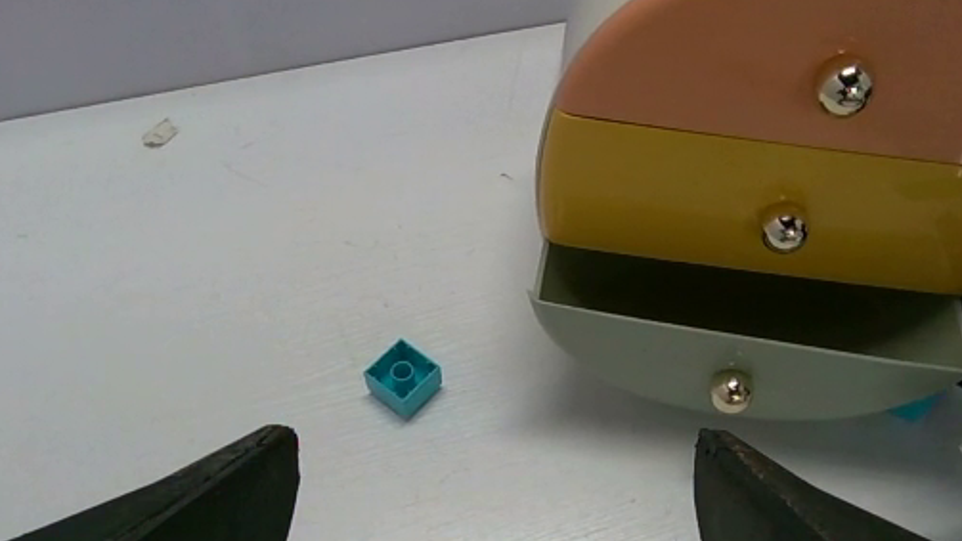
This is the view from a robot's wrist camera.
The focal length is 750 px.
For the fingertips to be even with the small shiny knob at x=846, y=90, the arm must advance 17.8 cm.
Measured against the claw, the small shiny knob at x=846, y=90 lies right.
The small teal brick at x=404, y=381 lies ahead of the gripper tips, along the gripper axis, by 18.0 cm.
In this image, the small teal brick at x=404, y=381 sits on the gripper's left.
